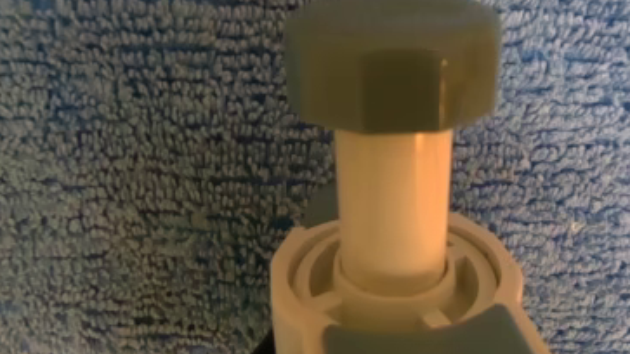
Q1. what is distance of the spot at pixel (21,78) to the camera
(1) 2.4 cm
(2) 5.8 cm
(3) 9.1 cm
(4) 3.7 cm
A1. 3

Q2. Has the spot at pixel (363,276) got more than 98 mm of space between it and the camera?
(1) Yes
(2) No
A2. 2

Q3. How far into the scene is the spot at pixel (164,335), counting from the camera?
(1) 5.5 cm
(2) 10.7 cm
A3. 2

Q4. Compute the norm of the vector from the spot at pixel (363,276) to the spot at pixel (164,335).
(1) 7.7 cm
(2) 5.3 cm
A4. 2

